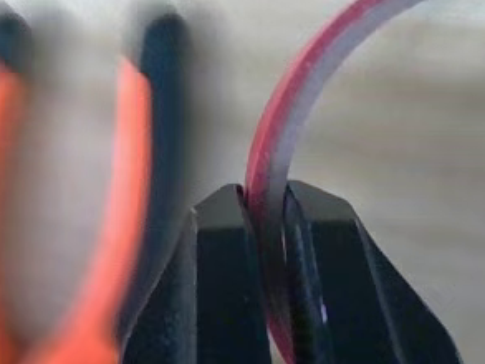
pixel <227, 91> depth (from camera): 6.4 inches
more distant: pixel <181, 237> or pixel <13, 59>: pixel <13, 59>
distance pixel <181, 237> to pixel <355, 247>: 0.8 inches
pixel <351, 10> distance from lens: 3.7 inches
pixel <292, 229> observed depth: 3.2 inches
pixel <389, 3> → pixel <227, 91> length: 2.9 inches
